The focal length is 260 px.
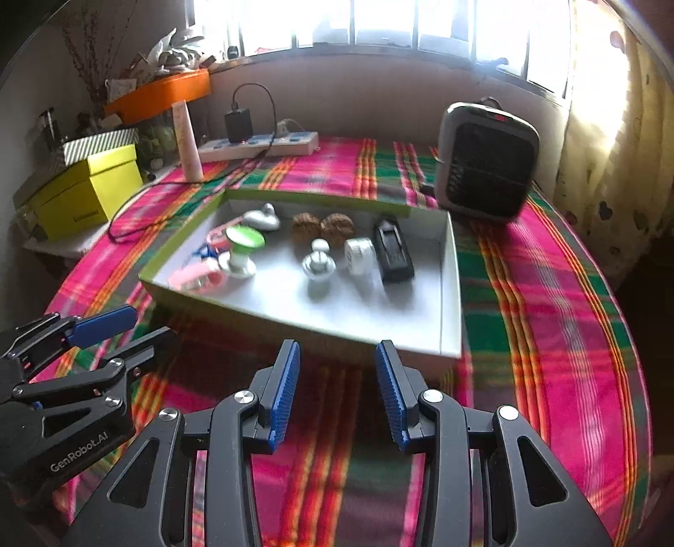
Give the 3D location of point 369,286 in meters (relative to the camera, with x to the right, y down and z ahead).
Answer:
(0.027, 0.003, 0.204)

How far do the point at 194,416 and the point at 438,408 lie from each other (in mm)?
80

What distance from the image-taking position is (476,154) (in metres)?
0.217

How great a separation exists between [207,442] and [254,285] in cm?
15.4

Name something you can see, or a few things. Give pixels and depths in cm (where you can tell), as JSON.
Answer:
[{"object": "bright window", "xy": [379, 21]}, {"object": "shallow box", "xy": [448, 294], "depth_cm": 17.7}, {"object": "small heater", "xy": [486, 162], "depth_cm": 21.7}, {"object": "black car", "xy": [391, 252], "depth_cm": 20.1}, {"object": "yellow box", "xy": [84, 189]}, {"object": "power strip", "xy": [261, 145], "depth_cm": 40.6}]

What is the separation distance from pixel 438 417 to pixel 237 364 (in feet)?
0.448

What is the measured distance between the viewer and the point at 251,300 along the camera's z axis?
19.7 cm

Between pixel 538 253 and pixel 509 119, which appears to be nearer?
pixel 509 119

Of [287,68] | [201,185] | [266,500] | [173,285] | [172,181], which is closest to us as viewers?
[266,500]

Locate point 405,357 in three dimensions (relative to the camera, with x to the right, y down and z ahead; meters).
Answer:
(0.039, 0.041, 0.135)

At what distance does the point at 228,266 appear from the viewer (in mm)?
200

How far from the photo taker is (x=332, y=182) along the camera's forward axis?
326mm

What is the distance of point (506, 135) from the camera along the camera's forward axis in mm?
189

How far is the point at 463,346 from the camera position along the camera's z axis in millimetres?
166

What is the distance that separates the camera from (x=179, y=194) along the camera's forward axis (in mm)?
342

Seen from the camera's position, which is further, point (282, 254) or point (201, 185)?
point (201, 185)

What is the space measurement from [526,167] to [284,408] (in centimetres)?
30.1

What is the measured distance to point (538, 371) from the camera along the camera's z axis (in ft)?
0.471
